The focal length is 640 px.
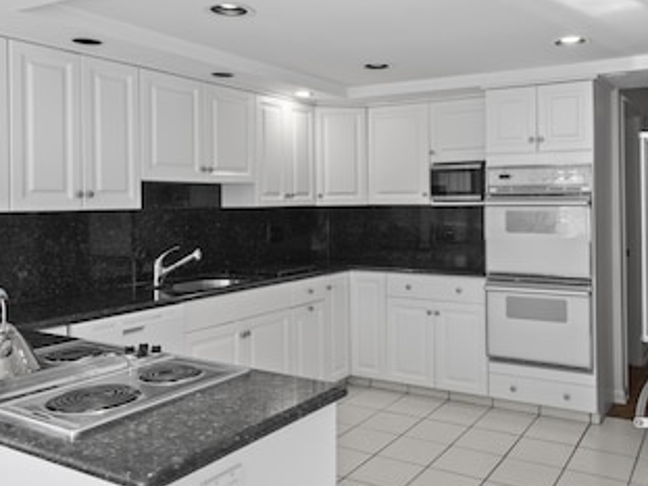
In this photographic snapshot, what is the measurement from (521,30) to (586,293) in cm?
178

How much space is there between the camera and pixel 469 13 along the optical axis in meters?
2.86

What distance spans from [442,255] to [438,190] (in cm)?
63

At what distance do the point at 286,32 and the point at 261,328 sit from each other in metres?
1.86

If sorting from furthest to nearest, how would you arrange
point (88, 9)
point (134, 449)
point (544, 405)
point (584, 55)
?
point (544, 405), point (584, 55), point (88, 9), point (134, 449)

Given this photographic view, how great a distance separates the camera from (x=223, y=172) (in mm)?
4279

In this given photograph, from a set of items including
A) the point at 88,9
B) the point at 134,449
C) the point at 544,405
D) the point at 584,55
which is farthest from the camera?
the point at 544,405

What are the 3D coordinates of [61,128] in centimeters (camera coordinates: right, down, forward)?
(-128, -58, 332)

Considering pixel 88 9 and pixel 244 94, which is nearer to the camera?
pixel 88 9

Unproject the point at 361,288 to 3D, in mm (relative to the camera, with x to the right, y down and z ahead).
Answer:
(300, 340, 4928)

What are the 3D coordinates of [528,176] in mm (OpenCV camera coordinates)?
(1376, -449, 4184)

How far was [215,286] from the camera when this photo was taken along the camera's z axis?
4.20 m

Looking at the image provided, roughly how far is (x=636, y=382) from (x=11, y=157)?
4.49 meters

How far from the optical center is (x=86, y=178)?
3.44m

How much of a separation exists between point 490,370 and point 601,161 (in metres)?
1.60

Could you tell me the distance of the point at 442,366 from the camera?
15.1ft

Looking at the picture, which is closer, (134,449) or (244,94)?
(134,449)

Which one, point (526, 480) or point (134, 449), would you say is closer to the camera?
point (134, 449)

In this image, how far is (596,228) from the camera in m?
4.04

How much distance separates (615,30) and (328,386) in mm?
2387

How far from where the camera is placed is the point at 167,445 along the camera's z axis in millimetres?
1488

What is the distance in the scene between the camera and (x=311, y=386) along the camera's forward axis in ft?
6.10

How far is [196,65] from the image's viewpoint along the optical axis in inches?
146
